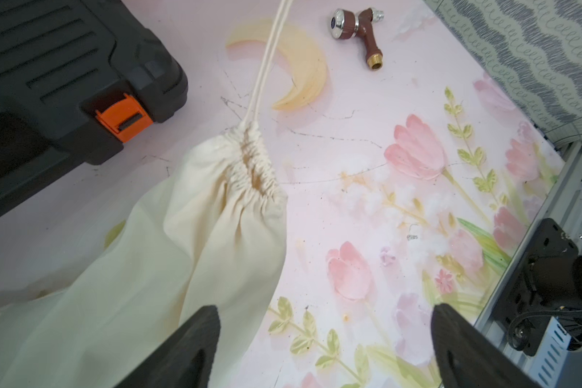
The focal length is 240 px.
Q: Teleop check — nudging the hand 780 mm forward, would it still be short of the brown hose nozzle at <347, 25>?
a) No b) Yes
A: a) No
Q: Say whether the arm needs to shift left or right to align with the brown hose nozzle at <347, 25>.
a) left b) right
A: b) right
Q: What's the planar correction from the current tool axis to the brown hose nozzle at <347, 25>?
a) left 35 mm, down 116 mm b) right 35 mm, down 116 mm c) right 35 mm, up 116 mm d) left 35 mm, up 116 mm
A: c) right 35 mm, up 116 mm
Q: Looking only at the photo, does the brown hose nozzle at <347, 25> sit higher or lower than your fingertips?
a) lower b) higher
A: b) higher
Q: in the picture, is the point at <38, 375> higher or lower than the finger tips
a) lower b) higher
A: a) lower
